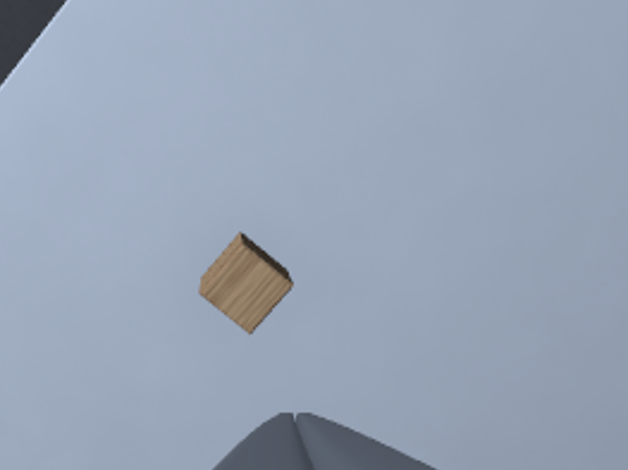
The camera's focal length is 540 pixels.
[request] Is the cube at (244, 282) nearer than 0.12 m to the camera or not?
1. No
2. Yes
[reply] 1
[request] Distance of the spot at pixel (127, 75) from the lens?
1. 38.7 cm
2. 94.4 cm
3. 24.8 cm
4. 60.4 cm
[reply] 3
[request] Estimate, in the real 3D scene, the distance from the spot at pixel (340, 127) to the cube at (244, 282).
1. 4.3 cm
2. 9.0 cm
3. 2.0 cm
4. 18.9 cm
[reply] 2
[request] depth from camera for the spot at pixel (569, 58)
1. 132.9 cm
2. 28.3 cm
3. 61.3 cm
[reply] 2
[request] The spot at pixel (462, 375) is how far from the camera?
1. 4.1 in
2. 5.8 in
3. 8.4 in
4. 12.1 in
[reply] 4
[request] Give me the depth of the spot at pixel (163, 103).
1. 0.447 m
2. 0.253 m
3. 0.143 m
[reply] 2
